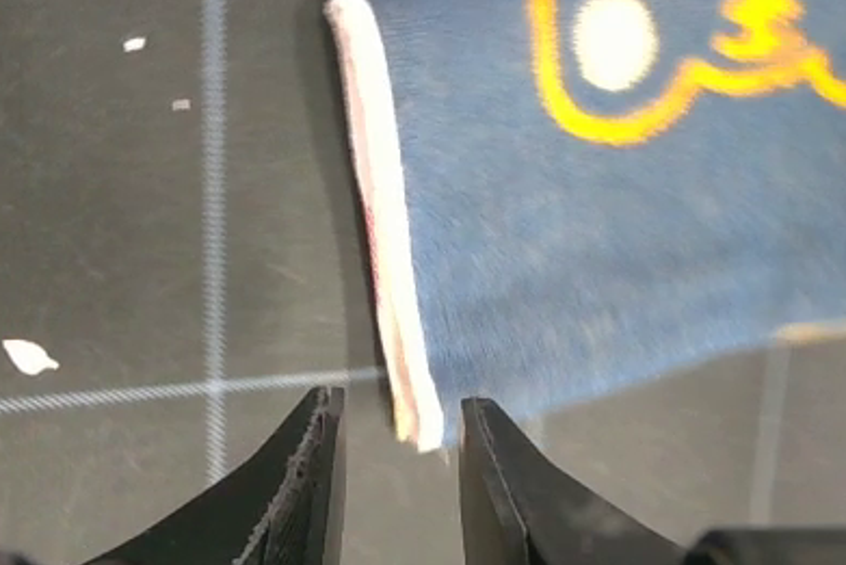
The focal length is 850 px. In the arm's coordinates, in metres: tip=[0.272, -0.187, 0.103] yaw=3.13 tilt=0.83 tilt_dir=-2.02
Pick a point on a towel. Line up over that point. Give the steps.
Towel: pixel (637, 169)
Where the gripper would land: (258, 332)
Offset right in the image ≈ 0.115 m
Offset up in the image ≈ 0.044 m
Image right, in the arm's axes = (cos(yaw), sin(yaw)) = (cos(3.13), sin(3.13)) = (-1.000, 0.012)
Image up, in the arm's axes = (-sin(yaw), cos(yaw)) = (-0.012, -1.000)
Move = offset right × image right + offset up × image up = 0.115 × (-1.000, 0.012) + 0.044 × (-0.012, -1.000) = (-0.116, -0.043) m
New position = tip + move = (0.272, -0.187) + (-0.116, -0.043) = (0.156, -0.230) m
Length of the move = √((-0.116)² + (-0.043)²) = 0.124 m
Lined up to begin with (within 0.02 m)? 0.124 ≥ 0.02, so no
